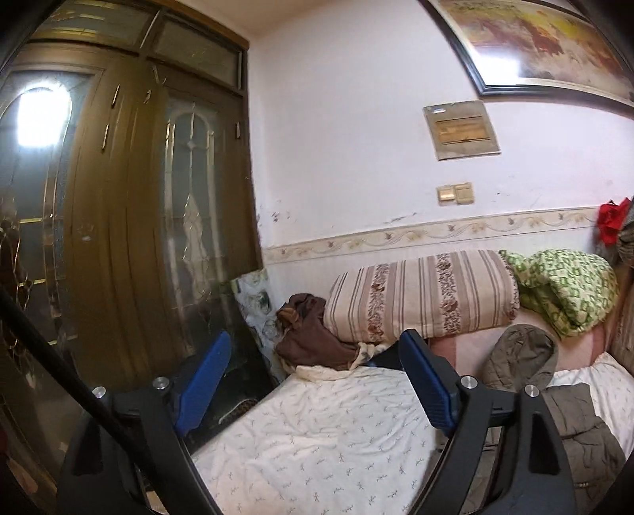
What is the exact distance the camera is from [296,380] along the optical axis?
875 millimetres

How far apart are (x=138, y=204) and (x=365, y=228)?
100.8 centimetres

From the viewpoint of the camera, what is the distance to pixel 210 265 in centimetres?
104.9

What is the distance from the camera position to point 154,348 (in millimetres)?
741

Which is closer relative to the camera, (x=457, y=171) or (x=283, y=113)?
(x=457, y=171)

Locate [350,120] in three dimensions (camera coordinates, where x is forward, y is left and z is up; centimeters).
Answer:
(110.2, -17.8, 75.4)

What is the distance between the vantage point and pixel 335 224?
1216 mm

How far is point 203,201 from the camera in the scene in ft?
3.385

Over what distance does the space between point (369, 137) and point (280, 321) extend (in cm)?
102.0

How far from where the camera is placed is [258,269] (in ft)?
4.292

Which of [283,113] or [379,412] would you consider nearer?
[379,412]

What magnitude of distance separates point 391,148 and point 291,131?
59.6 centimetres

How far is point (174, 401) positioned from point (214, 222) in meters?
1.141

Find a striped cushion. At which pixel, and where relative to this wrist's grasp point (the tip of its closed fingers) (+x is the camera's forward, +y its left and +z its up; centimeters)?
(424, 293), offset (69.9, -39.9, -6.8)

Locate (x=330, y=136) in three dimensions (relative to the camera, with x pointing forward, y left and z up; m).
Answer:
(1.163, -0.077, 0.686)

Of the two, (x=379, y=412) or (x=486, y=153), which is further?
(x=486, y=153)

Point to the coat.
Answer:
[575, 432]

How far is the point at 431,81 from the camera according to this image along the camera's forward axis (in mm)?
874

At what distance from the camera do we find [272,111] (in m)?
1.299
